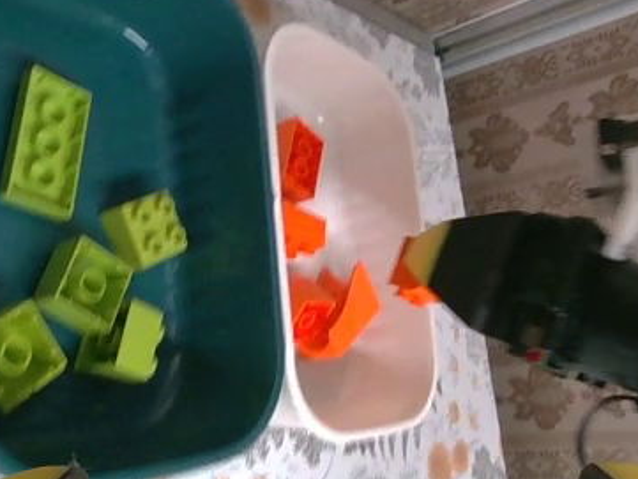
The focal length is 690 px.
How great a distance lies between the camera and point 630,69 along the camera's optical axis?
691 millimetres

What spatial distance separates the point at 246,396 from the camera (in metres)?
0.326

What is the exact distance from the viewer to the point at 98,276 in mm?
310

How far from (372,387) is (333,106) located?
8.01 inches

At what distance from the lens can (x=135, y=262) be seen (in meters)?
0.338

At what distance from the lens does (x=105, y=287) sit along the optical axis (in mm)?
312

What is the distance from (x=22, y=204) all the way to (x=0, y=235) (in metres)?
0.017

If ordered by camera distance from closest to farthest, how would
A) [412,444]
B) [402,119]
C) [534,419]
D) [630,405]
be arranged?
[402,119]
[412,444]
[630,405]
[534,419]

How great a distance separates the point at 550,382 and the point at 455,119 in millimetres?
315

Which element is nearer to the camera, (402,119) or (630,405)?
(402,119)

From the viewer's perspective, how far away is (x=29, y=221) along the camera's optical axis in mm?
313

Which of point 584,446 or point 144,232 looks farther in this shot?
point 584,446

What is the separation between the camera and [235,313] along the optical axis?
0.346 meters

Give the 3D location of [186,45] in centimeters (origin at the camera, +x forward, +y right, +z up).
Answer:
(37.3, -7.2, 10.5)

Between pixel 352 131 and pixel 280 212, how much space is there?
0.180m

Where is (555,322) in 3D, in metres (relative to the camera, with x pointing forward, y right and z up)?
(0.293, 0.101, -0.036)

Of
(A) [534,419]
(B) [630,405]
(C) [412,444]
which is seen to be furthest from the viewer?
(A) [534,419]

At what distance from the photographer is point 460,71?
795 mm

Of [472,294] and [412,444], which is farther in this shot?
[412,444]

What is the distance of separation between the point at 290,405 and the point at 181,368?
0.060 metres

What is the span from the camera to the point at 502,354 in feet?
2.496

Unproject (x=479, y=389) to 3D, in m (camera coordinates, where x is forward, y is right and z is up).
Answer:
(0.666, 0.156, -0.146)

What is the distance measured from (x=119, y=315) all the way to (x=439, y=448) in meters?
0.358
